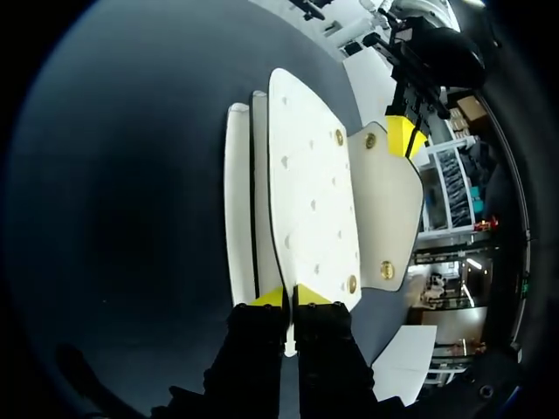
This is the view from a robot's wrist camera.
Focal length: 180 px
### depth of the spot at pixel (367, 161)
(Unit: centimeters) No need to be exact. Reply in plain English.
The spot at pixel (367, 161) is at a depth of 19 centimeters.

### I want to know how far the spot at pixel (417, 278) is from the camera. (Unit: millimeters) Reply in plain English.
From the lens, the spot at pixel (417, 278) is about 3093 millimeters away.

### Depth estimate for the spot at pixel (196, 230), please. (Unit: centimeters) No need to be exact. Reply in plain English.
The estimated depth of the spot at pixel (196, 230) from the camera is 12 centimeters.

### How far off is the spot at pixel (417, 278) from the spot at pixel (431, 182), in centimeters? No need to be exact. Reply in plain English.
Straight-line distance, the spot at pixel (431, 182) to the spot at pixel (417, 278): 218 centimeters.

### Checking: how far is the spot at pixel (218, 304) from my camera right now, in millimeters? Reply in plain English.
Looking through the camera, the spot at pixel (218, 304) is about 122 millimeters away.

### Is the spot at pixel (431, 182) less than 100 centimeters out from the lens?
No.

